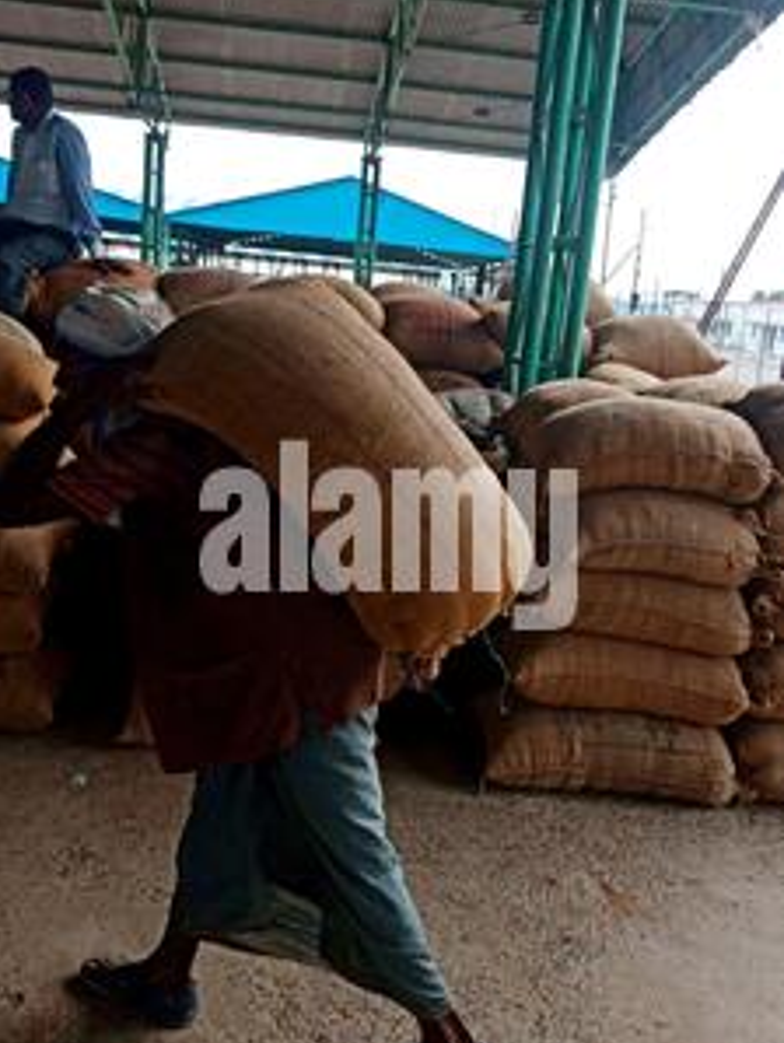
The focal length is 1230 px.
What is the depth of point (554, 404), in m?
3.388
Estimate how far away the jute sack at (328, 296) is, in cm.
175.2
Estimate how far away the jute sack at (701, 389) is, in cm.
352.3
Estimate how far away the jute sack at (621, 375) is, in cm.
438.1
